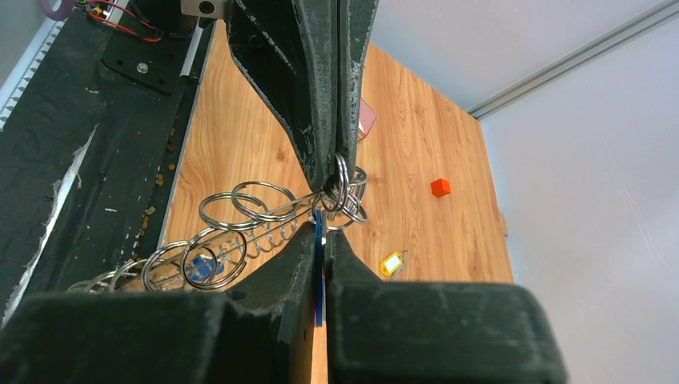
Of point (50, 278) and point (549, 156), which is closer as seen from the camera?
point (50, 278)

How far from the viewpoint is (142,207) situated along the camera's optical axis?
0.318 metres

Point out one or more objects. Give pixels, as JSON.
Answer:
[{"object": "keyring", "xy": [240, 232]}, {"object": "tiny blue-headed key", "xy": [319, 268]}]

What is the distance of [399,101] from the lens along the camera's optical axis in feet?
2.248

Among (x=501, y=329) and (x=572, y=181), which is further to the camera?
(x=572, y=181)

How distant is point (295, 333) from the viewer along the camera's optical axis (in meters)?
0.062

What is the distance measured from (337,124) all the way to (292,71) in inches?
1.08

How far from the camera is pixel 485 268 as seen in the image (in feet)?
2.214

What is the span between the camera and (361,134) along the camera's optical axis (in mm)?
540

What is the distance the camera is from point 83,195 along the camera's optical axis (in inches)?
11.33

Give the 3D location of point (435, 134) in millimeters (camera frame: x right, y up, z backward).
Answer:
(212, 118, -733)

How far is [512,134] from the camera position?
0.859 metres

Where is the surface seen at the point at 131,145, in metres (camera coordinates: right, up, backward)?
(-0.196, 0.043, -0.328)

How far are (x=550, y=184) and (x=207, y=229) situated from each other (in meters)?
0.726

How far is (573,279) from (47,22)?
34.31 inches

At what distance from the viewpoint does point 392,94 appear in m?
0.677

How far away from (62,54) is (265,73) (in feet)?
0.953

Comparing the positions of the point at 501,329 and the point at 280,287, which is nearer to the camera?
the point at 501,329
